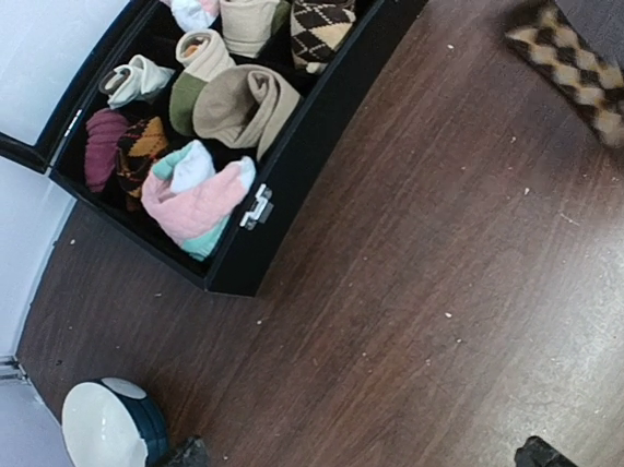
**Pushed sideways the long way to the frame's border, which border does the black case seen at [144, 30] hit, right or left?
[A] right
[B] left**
A

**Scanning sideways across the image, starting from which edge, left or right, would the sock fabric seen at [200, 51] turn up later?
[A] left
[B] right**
B

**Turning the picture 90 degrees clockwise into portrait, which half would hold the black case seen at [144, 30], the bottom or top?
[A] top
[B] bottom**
A

